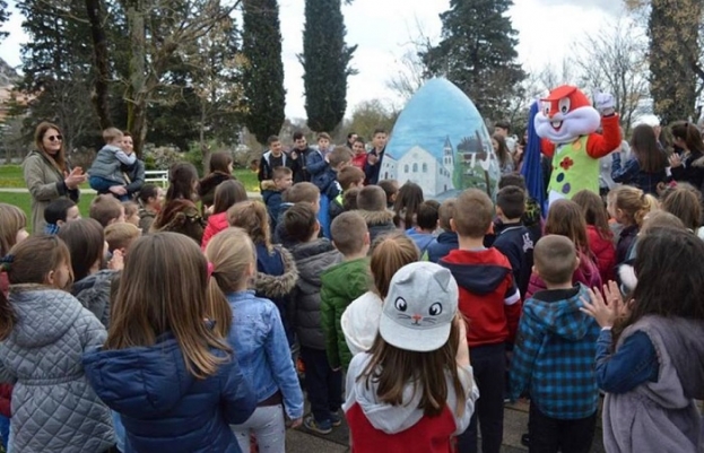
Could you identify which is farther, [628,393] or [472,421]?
[472,421]

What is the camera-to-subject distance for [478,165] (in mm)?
6641

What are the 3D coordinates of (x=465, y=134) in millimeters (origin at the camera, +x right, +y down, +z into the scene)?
(1324, -1073, 6629)

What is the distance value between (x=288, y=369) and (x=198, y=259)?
91cm

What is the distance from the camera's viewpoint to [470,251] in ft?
10.0

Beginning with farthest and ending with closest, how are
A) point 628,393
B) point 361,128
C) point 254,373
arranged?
point 361,128, point 254,373, point 628,393

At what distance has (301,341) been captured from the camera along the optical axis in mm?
3777

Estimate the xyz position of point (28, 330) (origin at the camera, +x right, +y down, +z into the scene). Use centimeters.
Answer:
(-129, 42, 227)

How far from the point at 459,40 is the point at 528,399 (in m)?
34.4

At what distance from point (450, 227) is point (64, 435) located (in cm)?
259

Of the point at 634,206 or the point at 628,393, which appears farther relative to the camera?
the point at 634,206

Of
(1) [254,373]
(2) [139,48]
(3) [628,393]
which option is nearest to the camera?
(3) [628,393]

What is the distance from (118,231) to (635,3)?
84.6 feet

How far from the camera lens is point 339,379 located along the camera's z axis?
4023 mm

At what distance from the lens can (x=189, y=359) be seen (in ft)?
6.32

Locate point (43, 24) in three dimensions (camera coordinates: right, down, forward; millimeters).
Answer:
(-18132, -11889, 33250)

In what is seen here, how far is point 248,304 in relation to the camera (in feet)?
8.62

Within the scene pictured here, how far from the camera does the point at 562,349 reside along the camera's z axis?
2840 millimetres

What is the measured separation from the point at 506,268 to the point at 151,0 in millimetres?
9998

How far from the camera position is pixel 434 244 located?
383 centimetres

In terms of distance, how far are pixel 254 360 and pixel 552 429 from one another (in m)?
1.58

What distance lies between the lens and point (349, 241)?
334cm

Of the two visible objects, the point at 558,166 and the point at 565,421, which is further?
the point at 558,166
